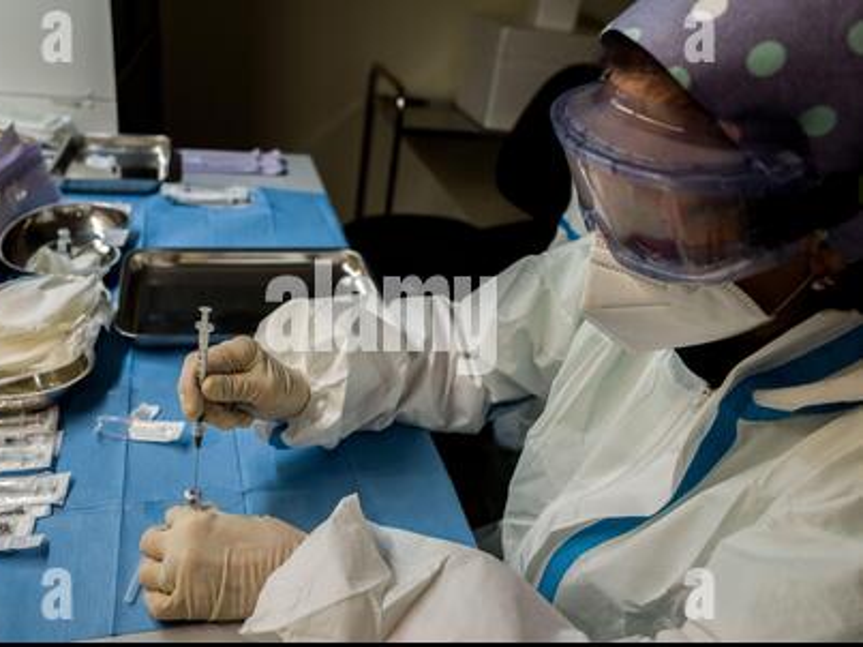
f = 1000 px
Judging by eye, the latex glove at (x=210, y=564) is 61.5 cm from the camera.
The round metal bowl at (x=11, y=393) lies at roughly 73.9 cm from the camera.
The direct distance between the stainless steel tray at (x=219, y=288) and the white face mask at (x=662, y=307) works out to 46.6 cm.
The distance from the camera to the stainless steel tray at (x=219, y=288) is 96.8 cm.
In this image, the depth of the spot at pixel (x=667, y=181) is roughly 58.0 cm.
